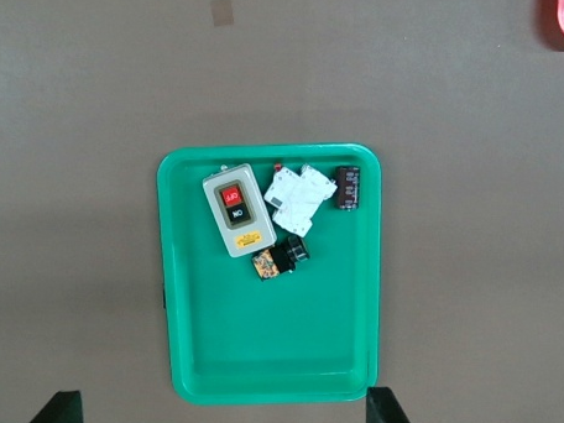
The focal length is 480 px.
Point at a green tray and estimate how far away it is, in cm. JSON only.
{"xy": [291, 338], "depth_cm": 62.8}
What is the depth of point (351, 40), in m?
0.551
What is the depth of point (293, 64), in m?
0.557
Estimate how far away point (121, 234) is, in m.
0.602
